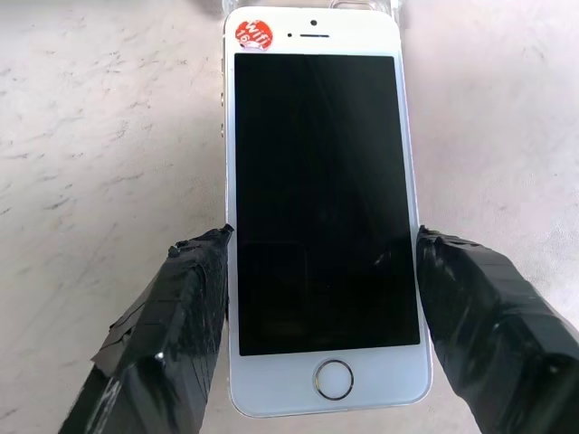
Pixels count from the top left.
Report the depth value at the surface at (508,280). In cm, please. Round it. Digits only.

7

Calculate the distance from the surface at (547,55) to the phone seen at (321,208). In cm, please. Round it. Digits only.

10

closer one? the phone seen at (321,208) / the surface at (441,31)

phone seen at (321,208)

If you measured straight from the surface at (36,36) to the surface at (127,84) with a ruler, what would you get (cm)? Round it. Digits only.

3

